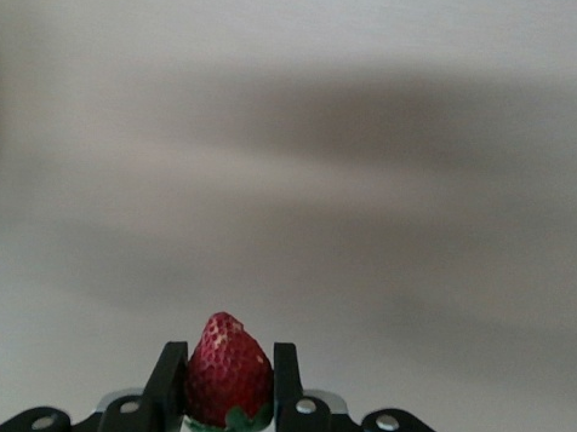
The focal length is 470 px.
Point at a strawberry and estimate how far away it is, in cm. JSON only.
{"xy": [228, 381], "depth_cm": 13.1}
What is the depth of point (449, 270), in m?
0.189
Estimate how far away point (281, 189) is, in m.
0.191
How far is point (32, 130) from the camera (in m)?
0.204
